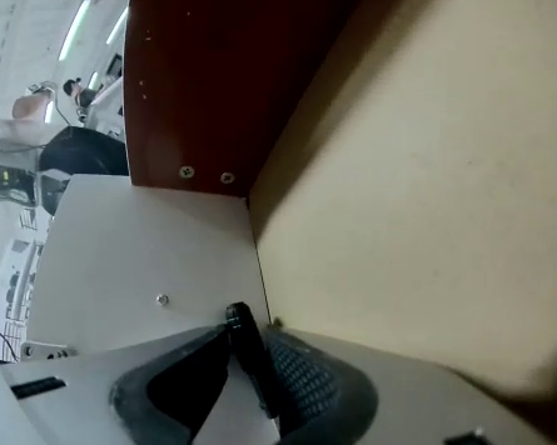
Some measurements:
distance from camera to the point at (165, 138)? Round it.
10 centimetres
Using depth, how far is the point at (147, 191) from the point at (204, 83)? Round it.
9 centimetres
How far does the camera sit from the point at (269, 98)? Round it.
10 centimetres
